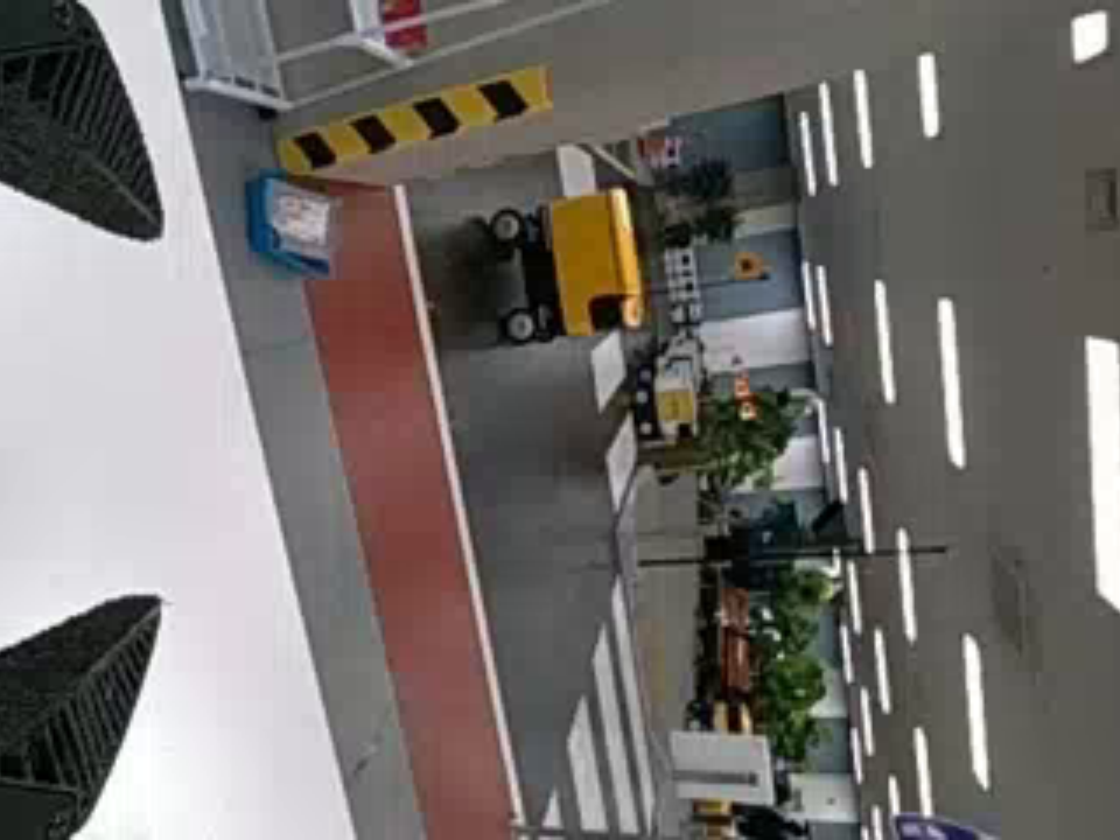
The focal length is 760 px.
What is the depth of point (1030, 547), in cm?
451.9
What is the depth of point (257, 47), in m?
2.01
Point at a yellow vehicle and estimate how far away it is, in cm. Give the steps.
Position in the image: (572, 239)
Edges: (556, 206), (576, 334)
Span in the image = √((576 − 556)² + (334 − 206)²) = 130 px
Real span ≈ 67.8 cm
Distance from the camera = focal length × real span ÷ span in the image = 760 × 67.8 ÷ 130 = 396.4 cm
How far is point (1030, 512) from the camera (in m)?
4.45
